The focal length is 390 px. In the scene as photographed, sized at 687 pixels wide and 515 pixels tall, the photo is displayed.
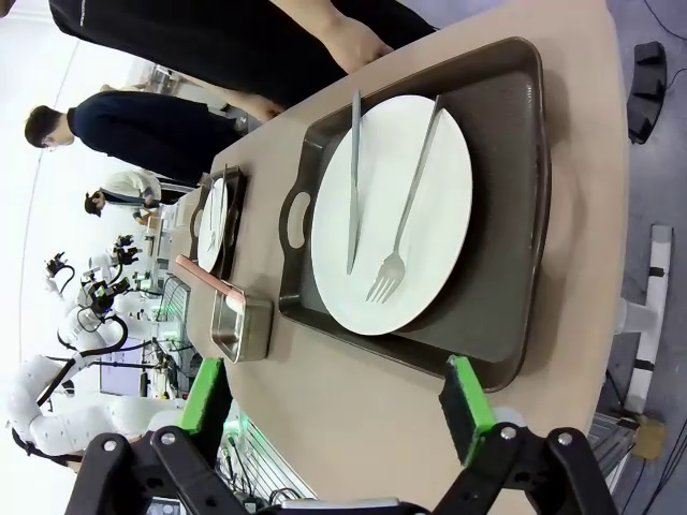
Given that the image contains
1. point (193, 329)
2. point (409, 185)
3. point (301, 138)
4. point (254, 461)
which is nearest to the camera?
point (409, 185)

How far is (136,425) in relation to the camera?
2.835 ft

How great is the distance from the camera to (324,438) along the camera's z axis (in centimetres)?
46.9

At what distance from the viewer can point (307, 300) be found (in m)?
0.548

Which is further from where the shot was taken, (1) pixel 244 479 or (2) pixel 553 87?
(1) pixel 244 479

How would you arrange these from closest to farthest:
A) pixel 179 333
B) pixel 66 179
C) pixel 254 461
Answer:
1. pixel 254 461
2. pixel 179 333
3. pixel 66 179

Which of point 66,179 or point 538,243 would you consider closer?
point 538,243

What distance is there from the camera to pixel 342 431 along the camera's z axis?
439mm

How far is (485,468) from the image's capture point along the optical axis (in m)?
0.082

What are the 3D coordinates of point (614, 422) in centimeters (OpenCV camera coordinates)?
(68.1, 40.2, 76.0)

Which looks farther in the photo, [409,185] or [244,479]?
[244,479]

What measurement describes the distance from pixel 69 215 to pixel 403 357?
493.5 cm

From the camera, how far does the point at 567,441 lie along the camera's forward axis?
87 mm

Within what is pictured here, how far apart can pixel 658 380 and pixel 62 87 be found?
5721 mm

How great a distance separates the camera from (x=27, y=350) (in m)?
3.645

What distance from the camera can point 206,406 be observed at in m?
0.109

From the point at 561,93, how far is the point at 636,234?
0.878 meters

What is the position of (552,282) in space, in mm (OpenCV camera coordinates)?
(152, 14, 259)

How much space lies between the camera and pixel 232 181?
0.899m

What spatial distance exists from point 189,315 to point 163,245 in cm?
305.3

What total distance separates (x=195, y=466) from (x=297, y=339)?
48.4 cm

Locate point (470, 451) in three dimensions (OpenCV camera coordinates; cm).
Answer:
(3.7, 5.5, 10.2)

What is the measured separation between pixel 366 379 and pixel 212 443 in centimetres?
32.7
